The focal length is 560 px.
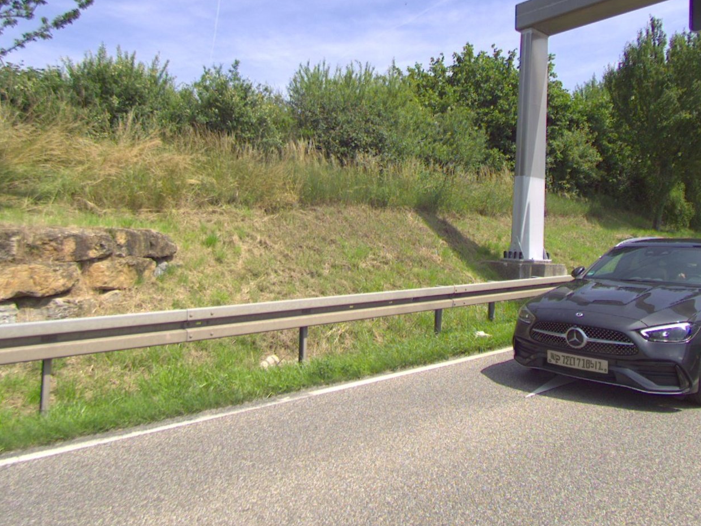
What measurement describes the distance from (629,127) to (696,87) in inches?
114

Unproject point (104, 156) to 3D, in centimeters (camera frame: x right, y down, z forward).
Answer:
(-436, -181, 978)

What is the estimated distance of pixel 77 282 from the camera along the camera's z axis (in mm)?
7104

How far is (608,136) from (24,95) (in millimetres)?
20476

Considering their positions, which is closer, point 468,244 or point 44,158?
point 44,158

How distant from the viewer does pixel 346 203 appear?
1279 centimetres

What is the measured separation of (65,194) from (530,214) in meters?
9.69

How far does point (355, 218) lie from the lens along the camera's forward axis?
12.2 metres

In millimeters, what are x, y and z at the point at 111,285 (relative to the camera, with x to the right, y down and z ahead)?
(-3201, 291, 7502)

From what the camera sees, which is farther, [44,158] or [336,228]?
[336,228]

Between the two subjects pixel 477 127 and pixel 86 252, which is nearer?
pixel 86 252

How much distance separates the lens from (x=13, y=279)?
6447mm

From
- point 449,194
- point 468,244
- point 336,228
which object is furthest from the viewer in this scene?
point 449,194

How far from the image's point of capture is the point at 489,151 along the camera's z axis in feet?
63.1

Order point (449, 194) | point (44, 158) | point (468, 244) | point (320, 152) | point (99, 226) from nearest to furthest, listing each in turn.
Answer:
point (99, 226) → point (44, 158) → point (320, 152) → point (468, 244) → point (449, 194)

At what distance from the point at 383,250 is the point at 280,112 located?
505 centimetres

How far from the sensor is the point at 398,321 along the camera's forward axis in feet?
30.4

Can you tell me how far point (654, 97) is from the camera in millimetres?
20215

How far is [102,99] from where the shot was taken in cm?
1198

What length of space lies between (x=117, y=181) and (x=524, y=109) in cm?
896

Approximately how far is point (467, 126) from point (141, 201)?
1108cm

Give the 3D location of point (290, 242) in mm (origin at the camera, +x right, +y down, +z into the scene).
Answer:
(-1110, -356, 10395)

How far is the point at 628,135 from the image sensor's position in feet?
74.7
